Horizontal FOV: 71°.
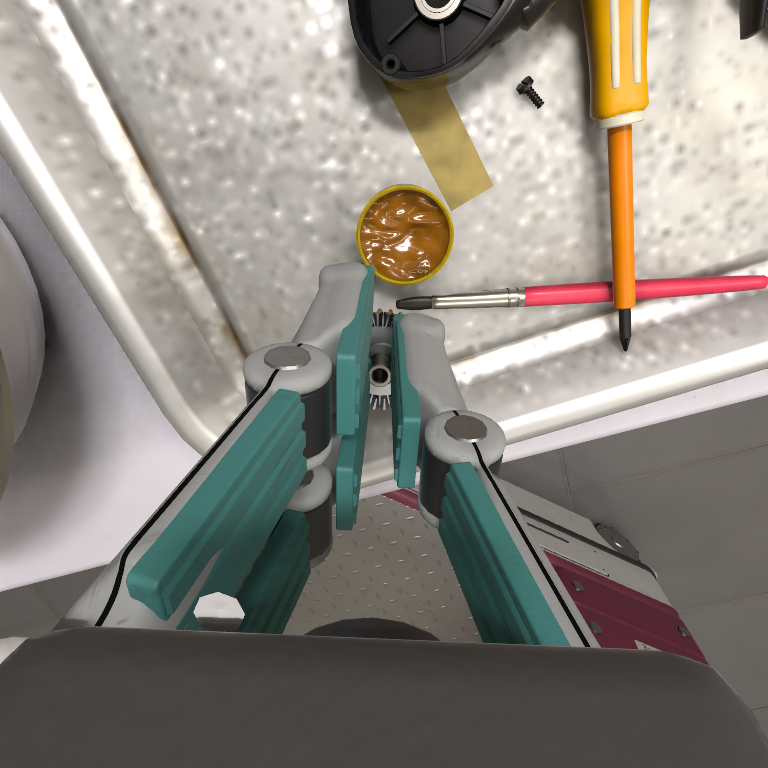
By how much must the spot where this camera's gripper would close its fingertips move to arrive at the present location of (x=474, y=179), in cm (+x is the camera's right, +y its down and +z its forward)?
(3.0, -6.2, 3.8)

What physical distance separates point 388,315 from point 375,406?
2.8 cm

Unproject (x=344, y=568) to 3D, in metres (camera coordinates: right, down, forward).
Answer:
(-0.065, 0.306, 0.892)

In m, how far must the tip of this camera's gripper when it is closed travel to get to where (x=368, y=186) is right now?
0.073

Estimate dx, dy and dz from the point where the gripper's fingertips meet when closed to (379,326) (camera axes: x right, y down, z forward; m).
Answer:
(0.000, -0.013, 0.016)

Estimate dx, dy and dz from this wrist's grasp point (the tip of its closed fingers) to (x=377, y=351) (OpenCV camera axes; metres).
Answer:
(-0.001, -0.007, 0.019)

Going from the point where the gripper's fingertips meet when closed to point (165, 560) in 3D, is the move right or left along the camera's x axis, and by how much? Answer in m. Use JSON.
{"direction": "left", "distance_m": 0.022}

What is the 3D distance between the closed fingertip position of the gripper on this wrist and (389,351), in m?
0.020

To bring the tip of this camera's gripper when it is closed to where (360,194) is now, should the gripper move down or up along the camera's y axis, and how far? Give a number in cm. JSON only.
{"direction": "up", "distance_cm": 5.9}

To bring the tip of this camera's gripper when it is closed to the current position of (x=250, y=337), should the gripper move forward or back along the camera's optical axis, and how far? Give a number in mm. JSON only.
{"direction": "forward", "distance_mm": 61}

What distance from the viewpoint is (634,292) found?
0.174m

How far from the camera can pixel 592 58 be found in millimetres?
149

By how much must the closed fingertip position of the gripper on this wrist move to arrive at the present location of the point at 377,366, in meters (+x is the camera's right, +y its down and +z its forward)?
(-0.001, -0.002, 0.011)

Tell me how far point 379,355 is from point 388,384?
11mm

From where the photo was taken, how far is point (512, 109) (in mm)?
163

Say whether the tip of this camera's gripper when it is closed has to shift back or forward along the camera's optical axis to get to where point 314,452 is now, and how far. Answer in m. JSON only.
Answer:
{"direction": "back", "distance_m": 0.038}

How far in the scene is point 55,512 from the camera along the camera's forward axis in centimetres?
23.1

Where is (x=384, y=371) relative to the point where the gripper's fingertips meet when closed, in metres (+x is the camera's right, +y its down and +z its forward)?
(0.001, -0.001, 0.019)

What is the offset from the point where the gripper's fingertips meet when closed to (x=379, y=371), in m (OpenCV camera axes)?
(0.000, -0.001, 0.020)
